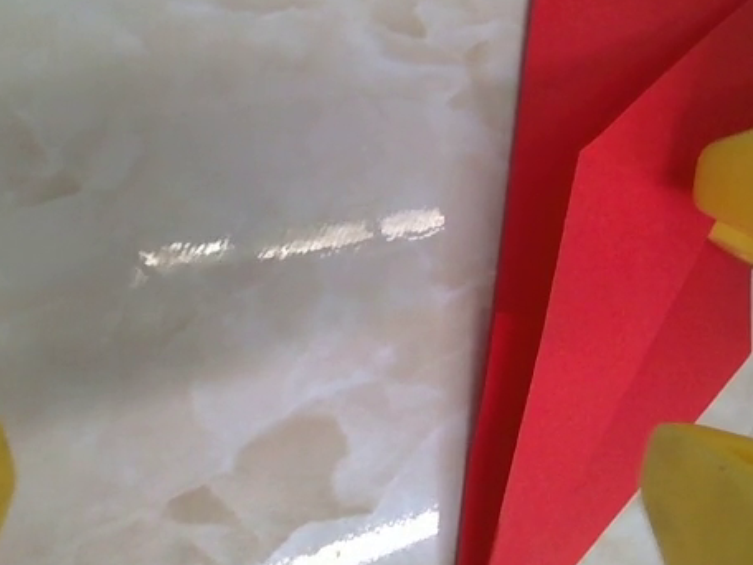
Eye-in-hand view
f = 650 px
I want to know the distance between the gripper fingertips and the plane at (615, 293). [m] 0.103
